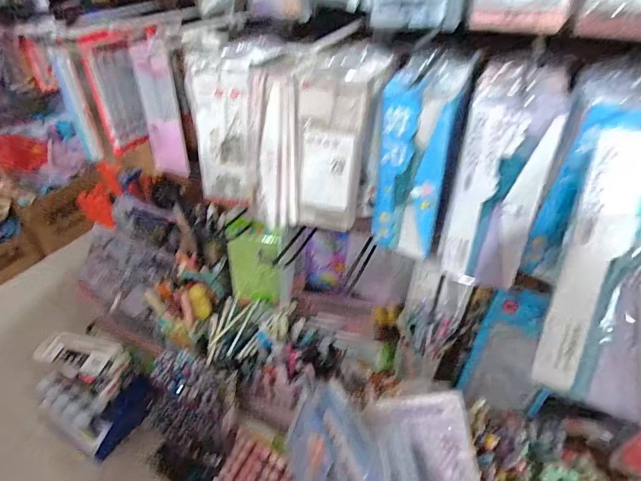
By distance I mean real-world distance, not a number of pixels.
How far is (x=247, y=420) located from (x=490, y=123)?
64.8 centimetres

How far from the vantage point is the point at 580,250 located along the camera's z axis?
337 millimetres

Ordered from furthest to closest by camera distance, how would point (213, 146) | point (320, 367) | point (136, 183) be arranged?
1. point (136, 183)
2. point (320, 367)
3. point (213, 146)

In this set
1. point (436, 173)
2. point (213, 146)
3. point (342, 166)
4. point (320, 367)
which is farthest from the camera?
point (320, 367)

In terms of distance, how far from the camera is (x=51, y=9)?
4.526 feet

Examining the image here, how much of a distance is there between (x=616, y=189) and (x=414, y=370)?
1.631 ft

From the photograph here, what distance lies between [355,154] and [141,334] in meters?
0.731

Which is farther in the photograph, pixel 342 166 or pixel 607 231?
pixel 342 166

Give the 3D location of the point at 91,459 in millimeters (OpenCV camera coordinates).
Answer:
(-512, 489, 809)

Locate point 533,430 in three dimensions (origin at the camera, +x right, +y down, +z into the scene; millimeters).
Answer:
(300, 270, 577)

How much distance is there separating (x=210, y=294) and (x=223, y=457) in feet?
0.976

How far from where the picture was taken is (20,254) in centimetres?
122.0

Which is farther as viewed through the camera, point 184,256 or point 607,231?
point 184,256

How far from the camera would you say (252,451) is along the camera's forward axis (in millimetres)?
698

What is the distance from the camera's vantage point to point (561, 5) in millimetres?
353

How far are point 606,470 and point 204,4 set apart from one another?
82.6 cm

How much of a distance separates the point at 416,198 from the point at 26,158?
154.8 centimetres

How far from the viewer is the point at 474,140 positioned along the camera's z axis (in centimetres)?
41.2

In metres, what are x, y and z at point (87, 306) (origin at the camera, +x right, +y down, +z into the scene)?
(-0.652, 0.184, 1.011)

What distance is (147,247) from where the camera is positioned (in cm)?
81.5

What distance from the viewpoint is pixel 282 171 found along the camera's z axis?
0.517 m

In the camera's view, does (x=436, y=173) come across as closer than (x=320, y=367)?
Yes

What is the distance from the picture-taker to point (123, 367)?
80.5 centimetres
